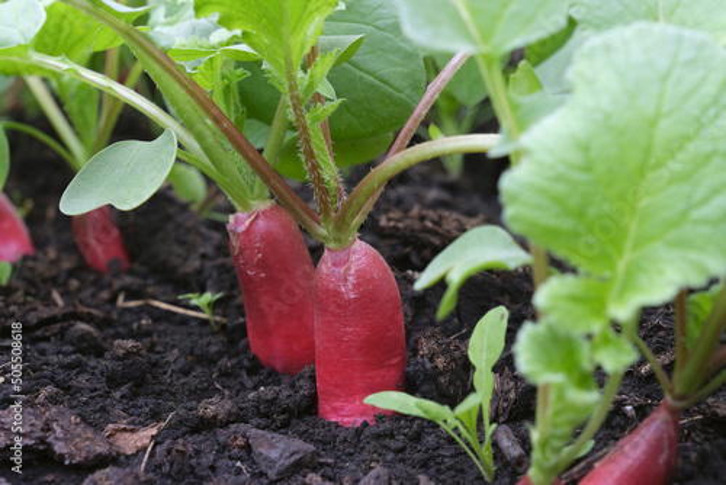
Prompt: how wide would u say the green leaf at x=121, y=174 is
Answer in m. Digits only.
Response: 0.017

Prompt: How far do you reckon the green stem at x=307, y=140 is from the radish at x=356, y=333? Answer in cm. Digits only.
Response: 5.3

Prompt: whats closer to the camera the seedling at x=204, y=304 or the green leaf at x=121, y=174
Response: green leaf

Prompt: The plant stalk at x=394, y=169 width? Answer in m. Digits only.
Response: 0.004

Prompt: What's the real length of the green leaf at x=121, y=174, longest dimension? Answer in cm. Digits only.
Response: 3.4

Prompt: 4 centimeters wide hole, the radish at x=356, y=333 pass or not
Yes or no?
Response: yes

